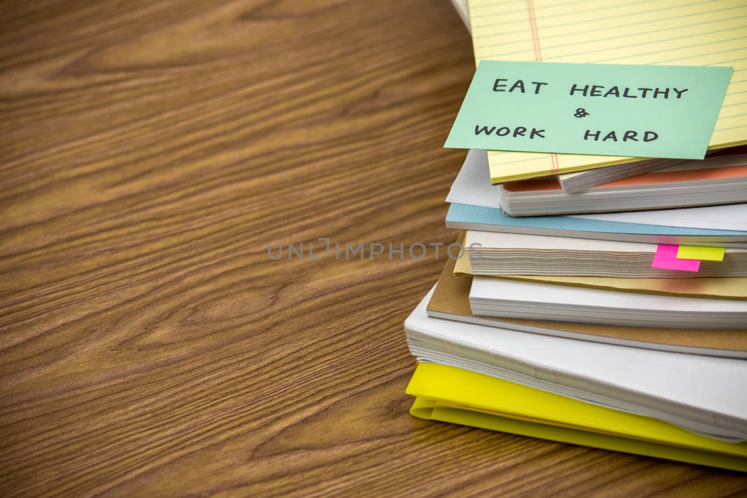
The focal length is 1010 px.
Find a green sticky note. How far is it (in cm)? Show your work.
Position in the image: (590, 109)
Opposite edges: (460, 109), (720, 108)
Apparent size = sqrt((720 - 460)^2 + (109 - 108)^2) = 260 px
Real size ≈ 12.5 cm
Distance = focal length * real size / apparent size = 1010 * 12.5 / 260 = 48.6 cm
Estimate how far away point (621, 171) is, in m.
0.462
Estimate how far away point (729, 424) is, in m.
0.429
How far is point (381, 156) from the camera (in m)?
0.626
